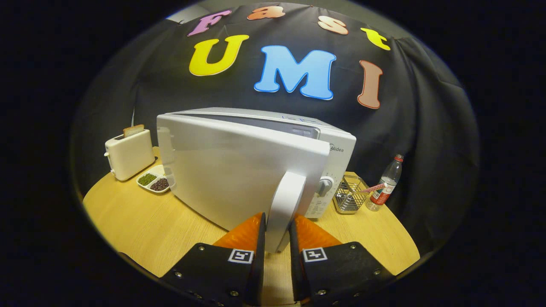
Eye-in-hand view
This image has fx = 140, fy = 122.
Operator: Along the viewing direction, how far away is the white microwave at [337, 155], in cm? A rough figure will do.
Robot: The camera is separated from the white microwave at [337, 155] by 21 centimetres.
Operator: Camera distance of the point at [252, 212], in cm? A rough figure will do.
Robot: Looking through the camera, the point at [252, 212] is about 17 centimetres away.
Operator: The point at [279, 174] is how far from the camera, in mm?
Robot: Measured from the camera, the point at [279, 174] is 131 millimetres away.
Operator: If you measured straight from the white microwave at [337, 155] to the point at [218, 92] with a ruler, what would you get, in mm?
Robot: The distance of the white microwave at [337, 155] from the point at [218, 92] is about 580 millimetres.
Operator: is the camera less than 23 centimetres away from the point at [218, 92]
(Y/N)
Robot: N.
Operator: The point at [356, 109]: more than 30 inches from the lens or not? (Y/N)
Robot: N.
